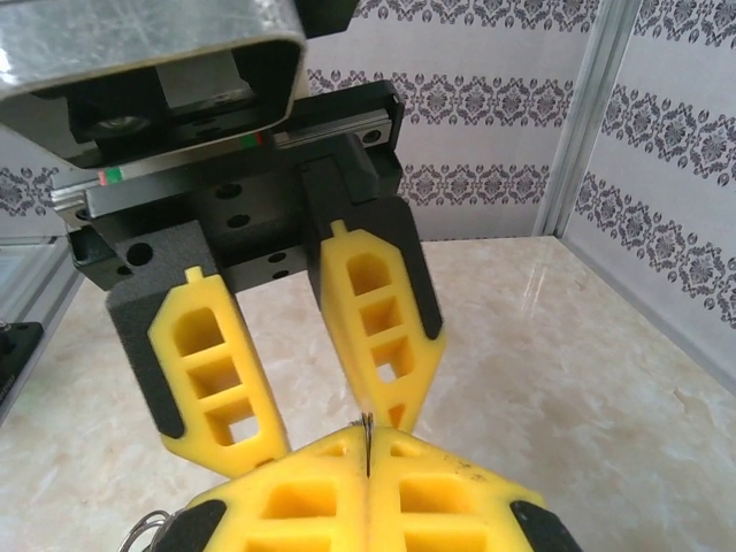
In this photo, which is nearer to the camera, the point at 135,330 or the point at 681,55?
the point at 135,330

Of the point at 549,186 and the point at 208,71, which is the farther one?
the point at 549,186

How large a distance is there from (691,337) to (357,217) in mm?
608

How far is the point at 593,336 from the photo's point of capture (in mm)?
539

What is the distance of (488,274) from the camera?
2.114 ft

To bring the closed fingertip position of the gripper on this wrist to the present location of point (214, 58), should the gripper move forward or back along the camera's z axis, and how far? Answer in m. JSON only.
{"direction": "back", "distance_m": 0.021}

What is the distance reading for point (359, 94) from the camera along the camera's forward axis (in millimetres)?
131

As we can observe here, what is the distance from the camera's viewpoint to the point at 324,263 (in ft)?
0.39

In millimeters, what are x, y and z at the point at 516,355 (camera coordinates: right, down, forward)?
(165, 84, 503)

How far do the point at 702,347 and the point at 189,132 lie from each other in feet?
2.11

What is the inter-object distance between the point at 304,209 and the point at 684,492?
419 millimetres

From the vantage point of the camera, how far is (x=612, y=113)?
674 mm

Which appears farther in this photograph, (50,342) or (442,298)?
(442,298)

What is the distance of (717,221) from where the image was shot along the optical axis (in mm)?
526

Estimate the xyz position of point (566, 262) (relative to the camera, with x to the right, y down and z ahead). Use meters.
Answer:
(0.302, -0.028, 0.687)

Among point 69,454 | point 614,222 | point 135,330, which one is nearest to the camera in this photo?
point 135,330

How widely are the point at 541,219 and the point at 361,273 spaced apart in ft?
2.48

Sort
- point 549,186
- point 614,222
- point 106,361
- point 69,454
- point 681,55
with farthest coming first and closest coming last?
point 549,186
point 614,222
point 681,55
point 106,361
point 69,454

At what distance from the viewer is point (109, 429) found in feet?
1.27

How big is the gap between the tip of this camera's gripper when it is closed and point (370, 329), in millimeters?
41

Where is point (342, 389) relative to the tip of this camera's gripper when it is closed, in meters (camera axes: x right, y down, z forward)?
(-0.026, 0.071, 0.352)

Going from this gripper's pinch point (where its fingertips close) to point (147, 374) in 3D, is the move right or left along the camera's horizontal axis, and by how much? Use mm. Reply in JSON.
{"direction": "left", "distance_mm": 52}

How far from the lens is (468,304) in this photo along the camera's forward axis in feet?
1.91

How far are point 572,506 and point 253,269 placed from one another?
0.34m

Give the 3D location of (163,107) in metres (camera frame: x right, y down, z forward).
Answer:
(-0.039, -0.033, 0.085)

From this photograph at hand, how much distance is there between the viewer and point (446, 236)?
0.79 m

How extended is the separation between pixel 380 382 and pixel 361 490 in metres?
0.05
